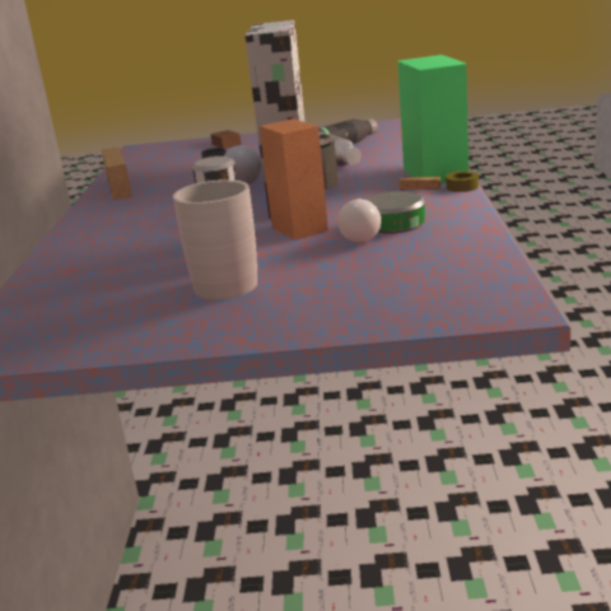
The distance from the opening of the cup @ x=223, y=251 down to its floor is 5 inches.
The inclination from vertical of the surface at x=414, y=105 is 0 degrees.
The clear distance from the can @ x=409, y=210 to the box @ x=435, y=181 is 4 inches.
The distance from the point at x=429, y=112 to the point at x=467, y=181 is 5 inches.
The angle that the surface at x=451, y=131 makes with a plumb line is 0 degrees.
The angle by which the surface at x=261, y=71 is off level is 90 degrees.
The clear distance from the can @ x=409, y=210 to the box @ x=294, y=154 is 2 inches.
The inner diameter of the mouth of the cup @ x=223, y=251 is 3 inches.
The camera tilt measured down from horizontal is 24 degrees.
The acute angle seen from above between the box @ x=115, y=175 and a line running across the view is 74 degrees.
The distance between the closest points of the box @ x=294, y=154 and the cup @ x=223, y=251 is 5 inches.
